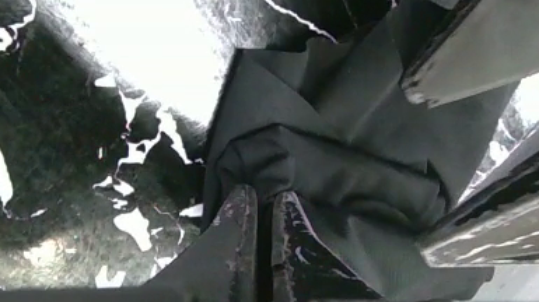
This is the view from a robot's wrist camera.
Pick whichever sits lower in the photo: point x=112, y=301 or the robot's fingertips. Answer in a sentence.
Point x=112, y=301 is lower in the photo.
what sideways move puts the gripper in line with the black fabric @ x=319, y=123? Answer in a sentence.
The TCP must translate sideways to align with the black fabric, by 14 mm to the right.
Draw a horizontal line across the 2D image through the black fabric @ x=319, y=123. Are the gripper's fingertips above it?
No.
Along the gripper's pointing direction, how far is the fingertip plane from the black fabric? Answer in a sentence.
For the fingertips to be even with the black fabric, the arm must advance 21 mm.
